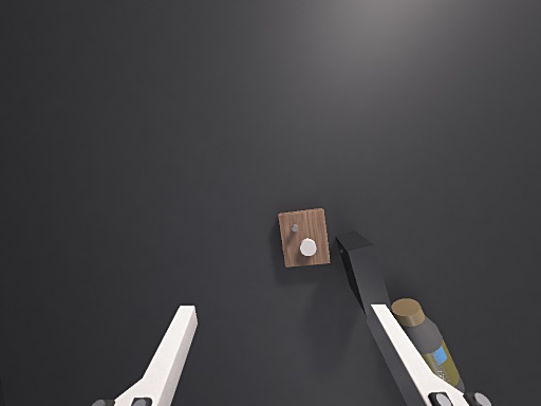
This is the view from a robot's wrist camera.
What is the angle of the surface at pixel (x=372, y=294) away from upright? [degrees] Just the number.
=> 90
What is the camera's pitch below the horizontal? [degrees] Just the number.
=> 82
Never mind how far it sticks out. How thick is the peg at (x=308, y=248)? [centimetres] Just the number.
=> 2
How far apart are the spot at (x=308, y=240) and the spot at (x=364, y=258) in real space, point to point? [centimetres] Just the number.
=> 6
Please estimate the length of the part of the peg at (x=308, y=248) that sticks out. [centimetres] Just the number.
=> 1
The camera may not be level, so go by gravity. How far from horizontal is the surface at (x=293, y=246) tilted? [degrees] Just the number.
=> 0
